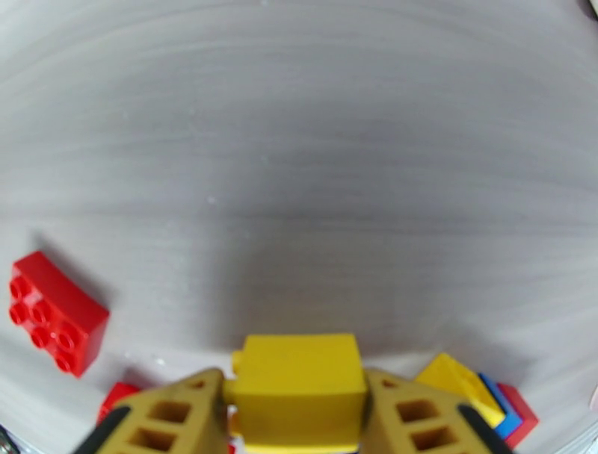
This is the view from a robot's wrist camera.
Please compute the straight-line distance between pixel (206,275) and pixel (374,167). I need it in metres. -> 0.065 metres
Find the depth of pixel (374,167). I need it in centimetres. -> 9.2 centimetres
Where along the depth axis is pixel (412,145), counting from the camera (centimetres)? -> 9.0 centimetres
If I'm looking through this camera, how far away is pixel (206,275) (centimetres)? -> 10.1 centimetres
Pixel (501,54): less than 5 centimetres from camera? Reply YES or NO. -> NO
